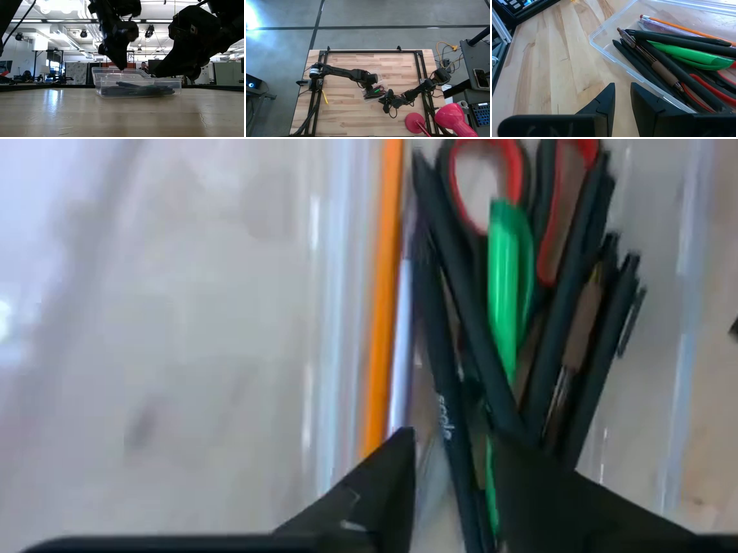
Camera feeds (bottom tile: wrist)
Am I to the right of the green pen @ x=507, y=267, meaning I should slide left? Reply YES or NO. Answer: NO
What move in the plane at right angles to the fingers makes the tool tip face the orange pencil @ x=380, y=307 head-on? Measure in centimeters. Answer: Left 2.4cm; up 2.4cm
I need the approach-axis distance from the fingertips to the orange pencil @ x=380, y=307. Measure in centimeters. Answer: About 6.8cm
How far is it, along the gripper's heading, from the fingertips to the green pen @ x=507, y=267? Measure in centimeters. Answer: About 6.3cm
